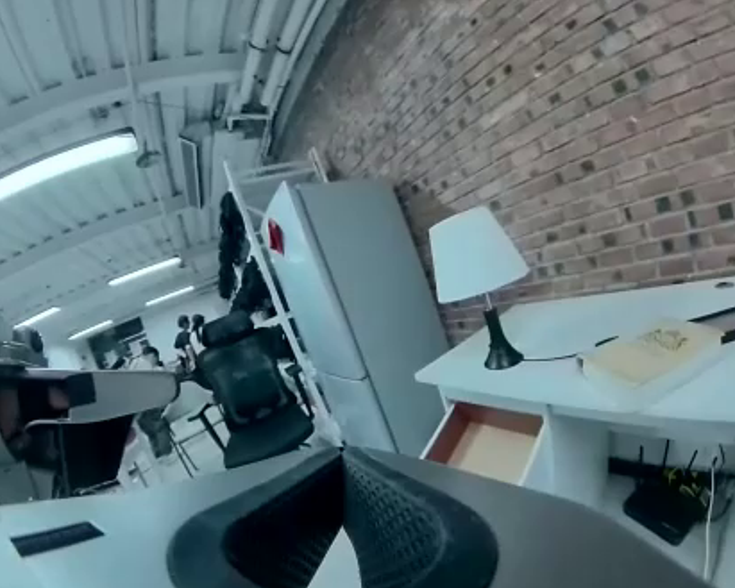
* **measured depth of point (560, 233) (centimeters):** 85.1
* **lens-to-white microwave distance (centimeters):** No white microwave in this image
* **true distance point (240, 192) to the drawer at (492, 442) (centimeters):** 167.4
